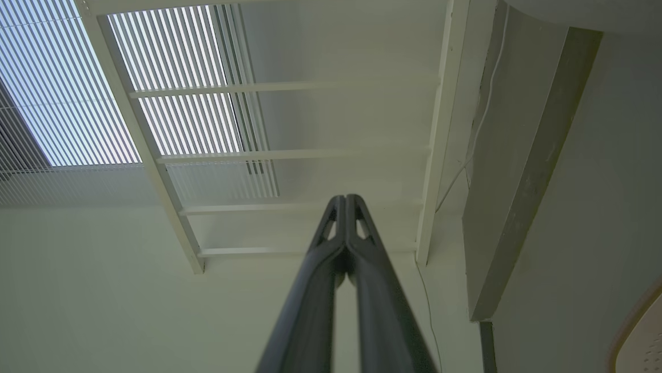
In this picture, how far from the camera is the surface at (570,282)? 605 mm.
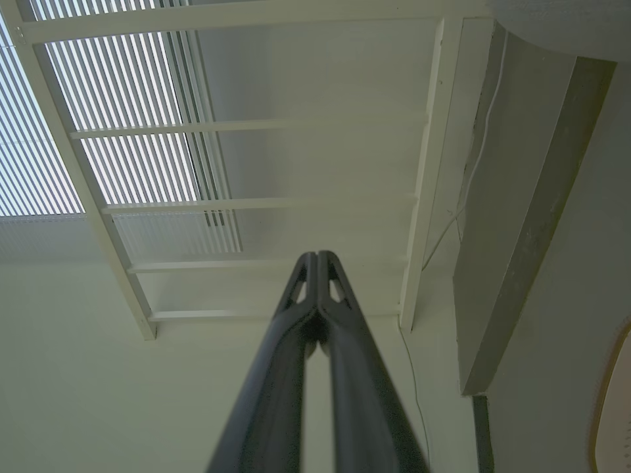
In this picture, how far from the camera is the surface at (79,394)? 1034 mm.
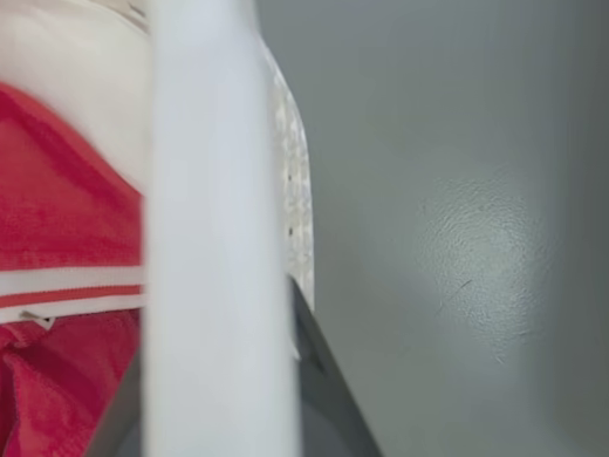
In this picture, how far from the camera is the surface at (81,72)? 160 mm.
